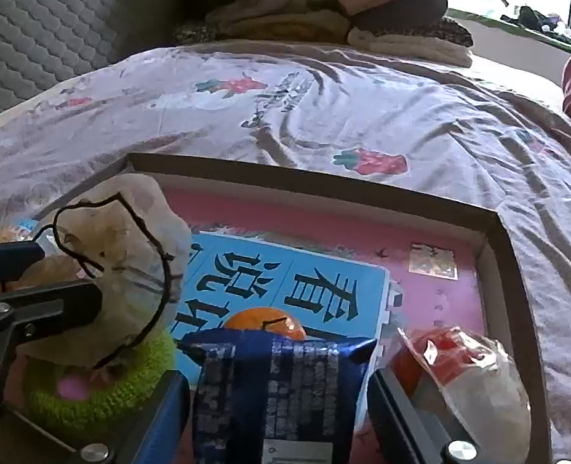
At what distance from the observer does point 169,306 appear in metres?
0.146

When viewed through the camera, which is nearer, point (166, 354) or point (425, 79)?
point (166, 354)

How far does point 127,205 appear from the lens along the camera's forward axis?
147mm

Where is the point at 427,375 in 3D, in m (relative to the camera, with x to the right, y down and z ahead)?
(0.044, 0.043, 0.105)

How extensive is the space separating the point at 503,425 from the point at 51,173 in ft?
1.352

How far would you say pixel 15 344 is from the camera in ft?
0.294

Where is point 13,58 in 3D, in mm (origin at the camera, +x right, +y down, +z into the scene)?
(-616, -426, 639)

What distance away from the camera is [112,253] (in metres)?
0.140

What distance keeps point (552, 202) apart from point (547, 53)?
2674 millimetres

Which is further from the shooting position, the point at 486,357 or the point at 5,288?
the point at 5,288

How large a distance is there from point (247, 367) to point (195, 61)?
0.737 m

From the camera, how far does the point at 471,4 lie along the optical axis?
2.283 m

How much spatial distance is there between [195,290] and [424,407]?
14.2 centimetres

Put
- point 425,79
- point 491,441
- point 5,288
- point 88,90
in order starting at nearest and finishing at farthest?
point 491,441 < point 5,288 < point 88,90 < point 425,79

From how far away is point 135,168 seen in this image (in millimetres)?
314

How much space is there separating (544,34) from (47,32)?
9.741 ft

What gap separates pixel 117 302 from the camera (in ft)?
0.448

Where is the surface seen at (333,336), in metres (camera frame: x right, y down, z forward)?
(0.024, 0.051, 0.180)

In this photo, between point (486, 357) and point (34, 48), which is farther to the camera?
point (34, 48)

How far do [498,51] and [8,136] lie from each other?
2.831m

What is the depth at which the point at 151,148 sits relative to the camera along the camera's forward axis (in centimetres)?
37.4

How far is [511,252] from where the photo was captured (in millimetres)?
200

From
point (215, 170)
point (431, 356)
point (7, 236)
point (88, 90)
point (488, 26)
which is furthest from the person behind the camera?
point (488, 26)
